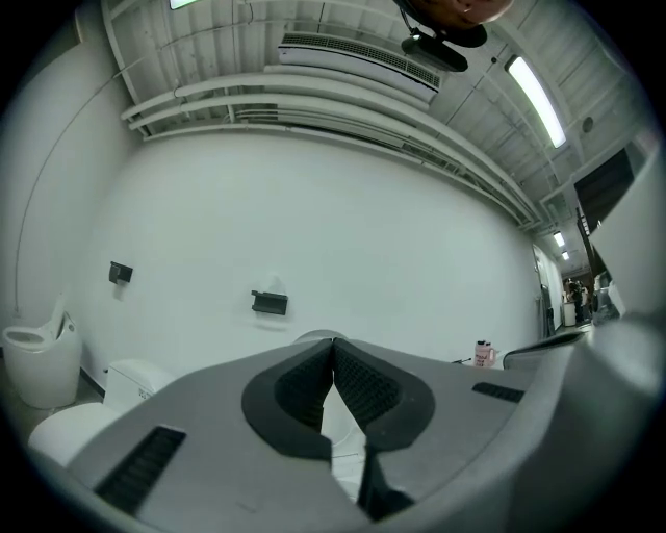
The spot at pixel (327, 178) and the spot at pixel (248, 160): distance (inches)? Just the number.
26

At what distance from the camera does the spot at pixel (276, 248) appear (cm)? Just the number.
87

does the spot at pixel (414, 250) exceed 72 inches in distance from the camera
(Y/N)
N

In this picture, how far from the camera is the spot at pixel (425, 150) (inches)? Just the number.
50

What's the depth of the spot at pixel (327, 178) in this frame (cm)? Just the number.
110

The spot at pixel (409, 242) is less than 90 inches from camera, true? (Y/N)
Y

